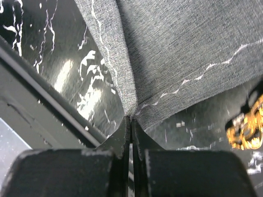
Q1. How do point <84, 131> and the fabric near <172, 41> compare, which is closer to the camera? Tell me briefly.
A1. The fabric near <172, 41> is closer.

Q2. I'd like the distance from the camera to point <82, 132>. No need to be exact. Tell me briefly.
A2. 23 centimetres or so.

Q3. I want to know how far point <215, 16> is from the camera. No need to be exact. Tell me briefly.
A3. 12 centimetres from the camera.

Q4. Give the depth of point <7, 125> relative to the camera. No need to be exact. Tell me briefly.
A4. Its depth is about 31 centimetres.

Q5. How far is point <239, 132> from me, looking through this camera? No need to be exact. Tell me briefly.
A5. It's about 14 centimetres away.

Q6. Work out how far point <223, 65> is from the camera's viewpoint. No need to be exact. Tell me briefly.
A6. The depth is 12 centimetres.

